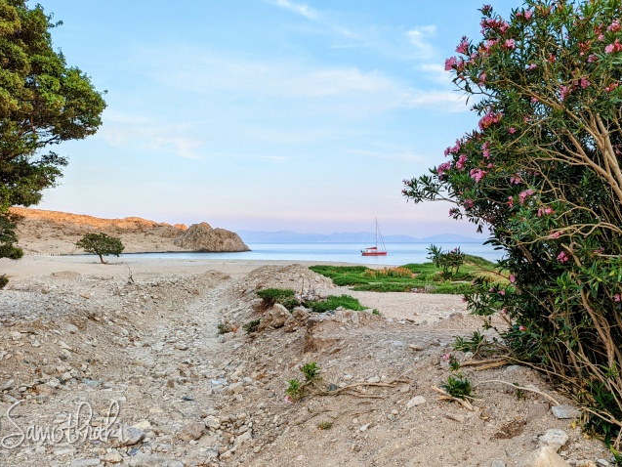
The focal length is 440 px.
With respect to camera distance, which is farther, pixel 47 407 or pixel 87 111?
pixel 87 111

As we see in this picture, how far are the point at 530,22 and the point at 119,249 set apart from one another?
1355 inches

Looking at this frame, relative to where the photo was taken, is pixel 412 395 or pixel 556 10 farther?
pixel 412 395

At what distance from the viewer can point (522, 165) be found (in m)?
4.12

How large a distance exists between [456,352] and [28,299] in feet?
41.9

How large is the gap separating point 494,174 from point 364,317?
6.53 m

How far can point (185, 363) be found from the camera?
30.9ft

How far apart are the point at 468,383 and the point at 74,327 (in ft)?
30.5

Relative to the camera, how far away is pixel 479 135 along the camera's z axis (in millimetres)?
4423

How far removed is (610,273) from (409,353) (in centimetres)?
377

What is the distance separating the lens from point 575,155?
412cm

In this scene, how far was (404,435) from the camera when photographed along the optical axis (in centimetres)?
445

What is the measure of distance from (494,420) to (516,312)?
4.12ft

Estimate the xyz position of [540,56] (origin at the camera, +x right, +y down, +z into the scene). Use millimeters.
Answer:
(2083, -1608, 3854)

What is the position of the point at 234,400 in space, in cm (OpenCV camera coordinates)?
(-121, 268, 725)

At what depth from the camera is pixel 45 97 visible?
917 centimetres

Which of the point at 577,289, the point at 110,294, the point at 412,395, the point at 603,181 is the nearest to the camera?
the point at 577,289

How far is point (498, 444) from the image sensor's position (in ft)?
13.0

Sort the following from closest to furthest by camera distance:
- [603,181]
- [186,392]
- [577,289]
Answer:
[577,289]
[603,181]
[186,392]

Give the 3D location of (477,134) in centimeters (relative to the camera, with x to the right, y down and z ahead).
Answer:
(173, -103, 446)

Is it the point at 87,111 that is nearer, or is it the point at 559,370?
the point at 559,370

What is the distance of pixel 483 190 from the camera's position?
4557 millimetres

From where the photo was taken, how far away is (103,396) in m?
7.24
